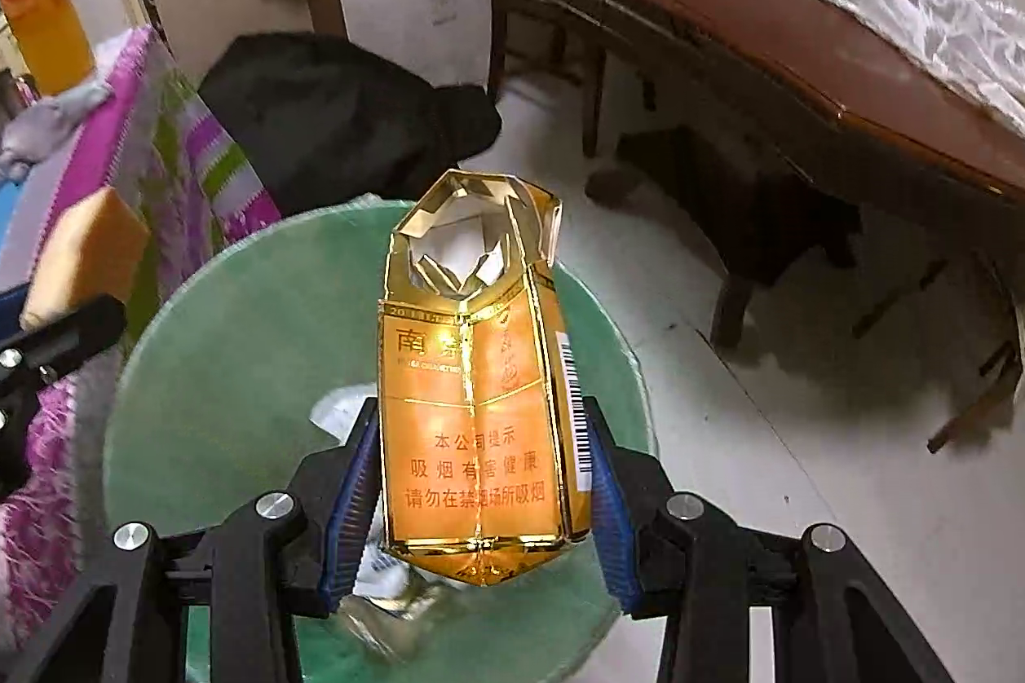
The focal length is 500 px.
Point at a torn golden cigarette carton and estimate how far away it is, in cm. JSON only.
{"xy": [479, 397], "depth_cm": 11.3}
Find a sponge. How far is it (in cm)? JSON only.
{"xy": [94, 246], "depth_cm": 13.2}
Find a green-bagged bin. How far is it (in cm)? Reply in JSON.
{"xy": [276, 323], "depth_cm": 27.1}
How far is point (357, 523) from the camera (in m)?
0.083
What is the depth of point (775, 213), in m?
0.922
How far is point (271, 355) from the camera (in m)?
0.275
